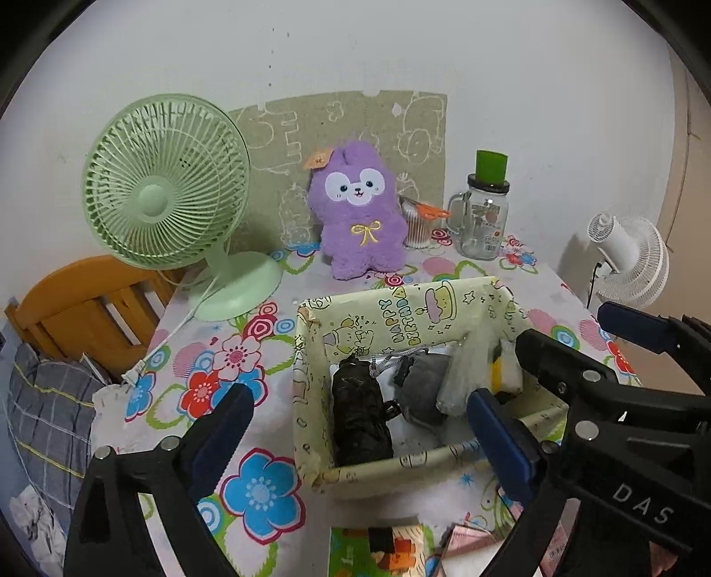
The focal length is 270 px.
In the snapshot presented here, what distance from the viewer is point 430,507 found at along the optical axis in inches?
7.23

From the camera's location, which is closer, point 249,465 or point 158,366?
point 249,465

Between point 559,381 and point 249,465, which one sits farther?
point 249,465

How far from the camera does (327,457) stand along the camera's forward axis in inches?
6.59

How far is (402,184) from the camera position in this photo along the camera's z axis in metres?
0.479

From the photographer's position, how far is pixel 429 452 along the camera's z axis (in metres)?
0.137

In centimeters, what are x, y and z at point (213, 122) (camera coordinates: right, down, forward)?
(-14.6, -19.0, 19.7)

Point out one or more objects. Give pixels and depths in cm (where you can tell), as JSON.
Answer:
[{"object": "rolled black sock", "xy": [360, 412], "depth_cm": 22.5}, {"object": "grey sock", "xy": [422, 385], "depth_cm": 22.3}, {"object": "flowered tablecloth", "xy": [248, 354], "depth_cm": 32.8}, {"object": "clear plastic packet", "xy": [457, 381]}, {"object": "yellow-green box", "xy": [425, 310], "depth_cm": 25.9}]

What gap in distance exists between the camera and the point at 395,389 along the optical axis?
26.0 centimetres

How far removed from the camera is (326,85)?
33.5cm

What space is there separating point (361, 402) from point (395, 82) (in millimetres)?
487

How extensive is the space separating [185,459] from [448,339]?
27.2 centimetres

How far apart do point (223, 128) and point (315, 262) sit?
0.291 m

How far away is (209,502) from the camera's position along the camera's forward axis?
18.7 cm

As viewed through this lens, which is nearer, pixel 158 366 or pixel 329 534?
pixel 329 534

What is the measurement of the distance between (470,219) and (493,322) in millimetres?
230

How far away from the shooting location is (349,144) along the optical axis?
40.5cm

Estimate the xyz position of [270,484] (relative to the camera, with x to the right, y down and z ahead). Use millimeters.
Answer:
(-81, 161, 207)
